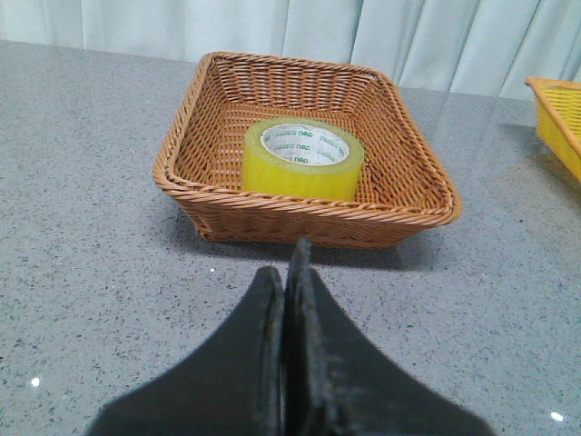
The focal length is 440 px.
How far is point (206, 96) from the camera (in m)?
0.508
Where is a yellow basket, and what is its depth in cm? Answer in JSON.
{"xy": [557, 95], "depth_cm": 62.2}
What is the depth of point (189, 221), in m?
0.394
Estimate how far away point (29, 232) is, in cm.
35.6
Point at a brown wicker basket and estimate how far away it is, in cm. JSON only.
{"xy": [406, 195], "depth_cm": 41.3}
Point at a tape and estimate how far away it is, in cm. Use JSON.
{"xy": [325, 167], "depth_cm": 37.0}
